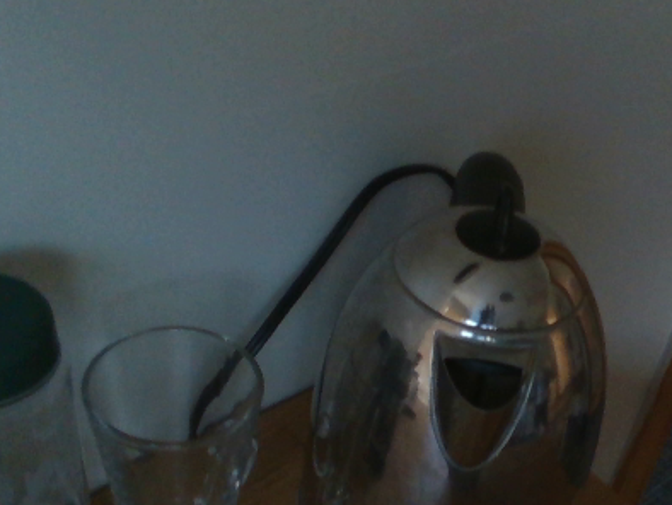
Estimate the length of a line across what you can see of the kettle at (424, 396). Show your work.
Physical span ≈ 13.2 cm
Opposite edges: (322, 367), (595, 446)
Apparent span = √((595 − 322)² + (446 − 367)²) = 284 px
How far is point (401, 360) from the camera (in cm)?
42.0
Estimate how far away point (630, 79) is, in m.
0.65
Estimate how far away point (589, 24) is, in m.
0.59
